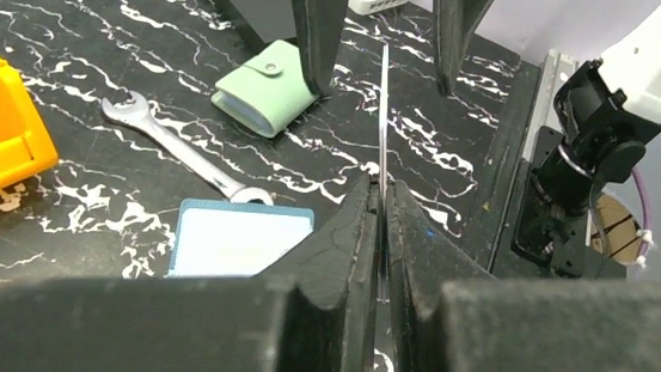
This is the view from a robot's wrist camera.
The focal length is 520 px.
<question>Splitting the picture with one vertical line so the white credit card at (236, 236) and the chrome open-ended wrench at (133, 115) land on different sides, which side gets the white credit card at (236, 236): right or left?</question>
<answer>right</answer>
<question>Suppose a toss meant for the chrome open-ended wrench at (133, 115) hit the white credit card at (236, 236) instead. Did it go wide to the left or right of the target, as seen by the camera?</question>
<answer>right</answer>
